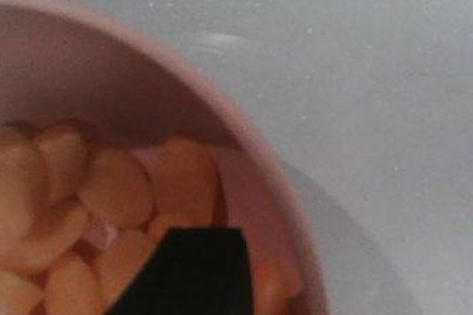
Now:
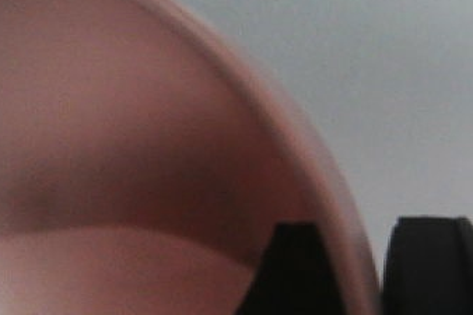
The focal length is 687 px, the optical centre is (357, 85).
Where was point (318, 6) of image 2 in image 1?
out of view
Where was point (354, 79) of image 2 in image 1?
[210, 26]
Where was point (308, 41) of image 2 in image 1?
out of view
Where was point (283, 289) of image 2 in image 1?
on the gripper
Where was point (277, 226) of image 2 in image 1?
on the gripper
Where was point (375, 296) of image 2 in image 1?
on the gripper
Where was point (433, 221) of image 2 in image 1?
on the gripper
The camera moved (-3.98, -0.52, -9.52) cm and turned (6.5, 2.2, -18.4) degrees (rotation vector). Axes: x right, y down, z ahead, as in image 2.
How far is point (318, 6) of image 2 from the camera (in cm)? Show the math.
Match in image 1: out of view, so can't triangulate
Depth: about 27.7 cm
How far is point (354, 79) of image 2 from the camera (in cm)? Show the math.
Match in image 1: (210, 26)
Lens distortion: small
Without the rotation = (210, 26) rotated by (-6.5, -2.2, 18.4) degrees = (198, 55)
Disparity in x = 198 - 354 = -156 px
Pixels from centre = 198 - 357 = -159 px
Depth = (focal length * move right - pixels from centre * move ahead) / disparity = (687 * (-3.98) - (-159) * (-9.52)) / (-156) = (-2734.26 - 1513.68) / (-156) = -4247.94 / (-156) = 27.2 cm
